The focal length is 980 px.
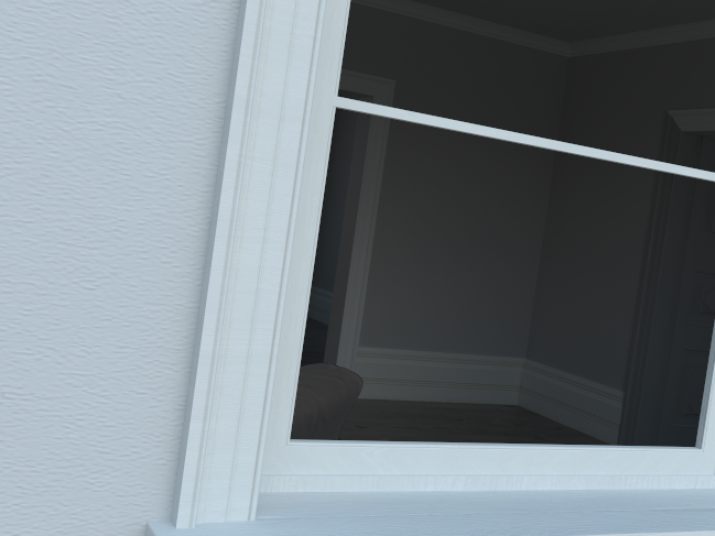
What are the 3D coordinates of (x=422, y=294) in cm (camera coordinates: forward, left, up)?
(694, -46, -19)

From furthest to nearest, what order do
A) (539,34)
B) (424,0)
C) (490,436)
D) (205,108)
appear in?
1. (539,34)
2. (424,0)
3. (490,436)
4. (205,108)

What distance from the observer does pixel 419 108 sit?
22.2ft

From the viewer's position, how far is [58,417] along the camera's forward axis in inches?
55.7

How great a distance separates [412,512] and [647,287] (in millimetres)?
4817

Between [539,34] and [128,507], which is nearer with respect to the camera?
[128,507]

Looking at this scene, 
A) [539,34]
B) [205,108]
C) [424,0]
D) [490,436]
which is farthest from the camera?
[539,34]

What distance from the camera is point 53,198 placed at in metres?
1.38

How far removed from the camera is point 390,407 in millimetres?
6593

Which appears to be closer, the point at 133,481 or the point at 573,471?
the point at 133,481

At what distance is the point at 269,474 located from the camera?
170 cm

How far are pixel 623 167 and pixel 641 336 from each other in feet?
3.88

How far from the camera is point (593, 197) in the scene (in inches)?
268

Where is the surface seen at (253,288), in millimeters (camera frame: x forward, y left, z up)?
(1496, 156, -32)

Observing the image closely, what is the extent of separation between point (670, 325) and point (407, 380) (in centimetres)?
187

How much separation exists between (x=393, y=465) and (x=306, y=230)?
47 cm

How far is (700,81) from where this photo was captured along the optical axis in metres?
5.94

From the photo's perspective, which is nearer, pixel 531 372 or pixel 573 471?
pixel 573 471

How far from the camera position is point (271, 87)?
147cm

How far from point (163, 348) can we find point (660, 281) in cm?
512

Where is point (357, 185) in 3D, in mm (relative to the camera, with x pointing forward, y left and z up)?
(6699, -2, 566)

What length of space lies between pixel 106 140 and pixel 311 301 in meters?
9.89

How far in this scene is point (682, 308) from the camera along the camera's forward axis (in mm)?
6162
